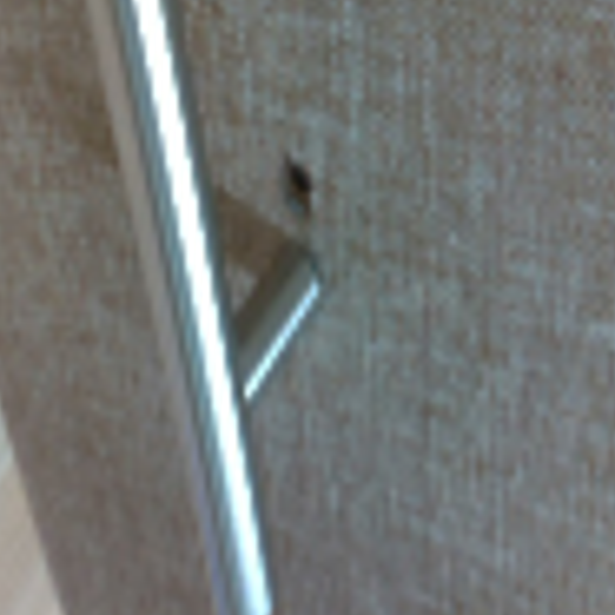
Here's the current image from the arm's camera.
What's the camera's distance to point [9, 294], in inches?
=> 8 inches
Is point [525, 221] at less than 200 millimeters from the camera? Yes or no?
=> Yes
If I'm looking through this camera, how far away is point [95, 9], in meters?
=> 0.11 meters
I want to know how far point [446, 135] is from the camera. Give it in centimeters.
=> 13 centimeters
